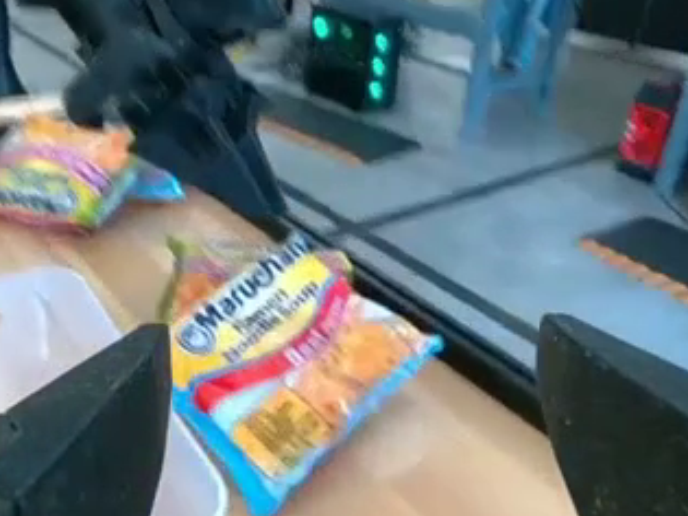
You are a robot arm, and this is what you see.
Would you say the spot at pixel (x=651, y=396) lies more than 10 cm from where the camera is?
no
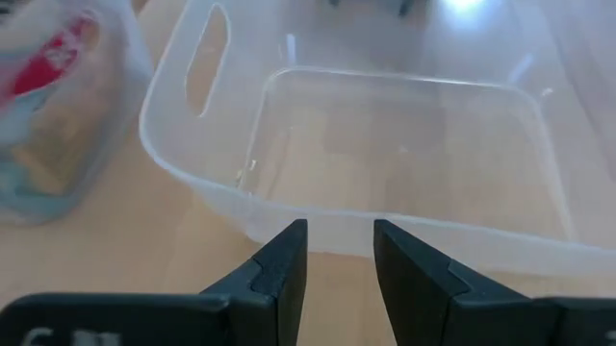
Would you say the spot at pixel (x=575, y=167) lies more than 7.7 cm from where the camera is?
yes
